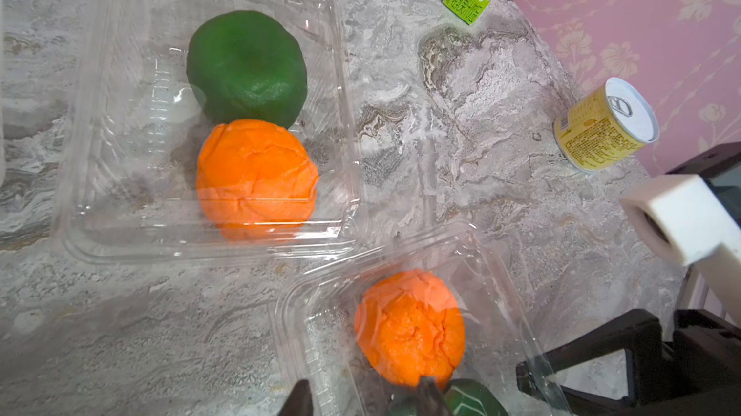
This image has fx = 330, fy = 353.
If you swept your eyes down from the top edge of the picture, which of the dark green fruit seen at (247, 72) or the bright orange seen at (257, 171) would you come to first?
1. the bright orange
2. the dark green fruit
2. the dark green fruit
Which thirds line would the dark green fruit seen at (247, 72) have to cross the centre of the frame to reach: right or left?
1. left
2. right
2. right
